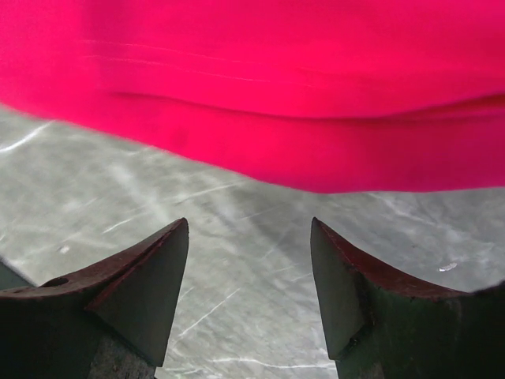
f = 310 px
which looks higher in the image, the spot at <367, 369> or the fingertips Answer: the fingertips
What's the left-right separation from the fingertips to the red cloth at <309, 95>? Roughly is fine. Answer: right: 3 centimetres
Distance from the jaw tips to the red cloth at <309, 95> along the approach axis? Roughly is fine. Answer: 3 centimetres
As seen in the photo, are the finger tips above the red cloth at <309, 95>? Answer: no
